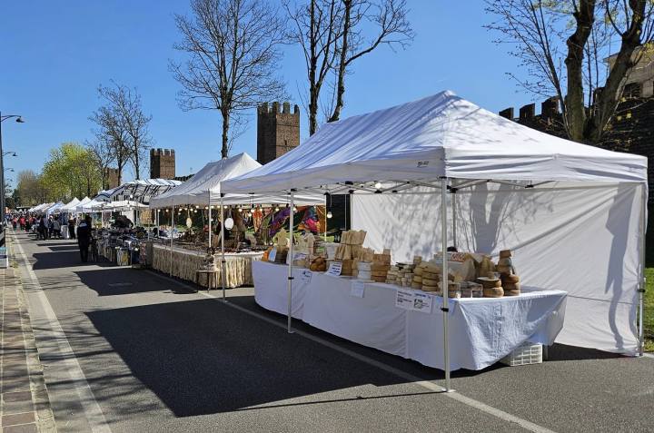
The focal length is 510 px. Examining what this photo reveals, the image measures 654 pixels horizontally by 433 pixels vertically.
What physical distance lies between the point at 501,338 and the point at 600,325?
6.46 feet

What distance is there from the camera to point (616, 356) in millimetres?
6203

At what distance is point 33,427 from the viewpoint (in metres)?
4.05

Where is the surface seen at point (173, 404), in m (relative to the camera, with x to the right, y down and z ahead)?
(-1.42, 1.73, 4.66)

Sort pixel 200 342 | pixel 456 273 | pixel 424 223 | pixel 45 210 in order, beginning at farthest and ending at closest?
pixel 45 210 > pixel 424 223 > pixel 200 342 > pixel 456 273

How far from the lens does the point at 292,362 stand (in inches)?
233

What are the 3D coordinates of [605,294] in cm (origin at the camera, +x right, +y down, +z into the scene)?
(363, 102, 661)

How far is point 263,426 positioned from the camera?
13.6 ft

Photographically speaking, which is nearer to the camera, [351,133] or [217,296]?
[351,133]

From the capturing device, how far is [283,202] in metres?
13.5

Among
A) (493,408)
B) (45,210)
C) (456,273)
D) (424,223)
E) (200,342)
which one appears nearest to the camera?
(493,408)

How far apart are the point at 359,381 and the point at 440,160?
2.41 meters

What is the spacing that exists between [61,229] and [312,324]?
127 ft

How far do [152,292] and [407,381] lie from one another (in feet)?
25.7

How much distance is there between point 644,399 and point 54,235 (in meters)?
42.7

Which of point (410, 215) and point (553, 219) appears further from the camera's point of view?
point (410, 215)

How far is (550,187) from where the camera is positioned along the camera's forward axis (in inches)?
288

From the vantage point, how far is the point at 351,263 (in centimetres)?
714

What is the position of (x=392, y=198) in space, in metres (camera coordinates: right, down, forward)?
(1.31, -0.36, 10.12)

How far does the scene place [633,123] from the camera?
1938cm

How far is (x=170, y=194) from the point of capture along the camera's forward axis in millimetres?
14922

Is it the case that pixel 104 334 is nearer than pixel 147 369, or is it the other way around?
pixel 147 369

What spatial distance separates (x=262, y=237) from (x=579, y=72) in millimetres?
9571
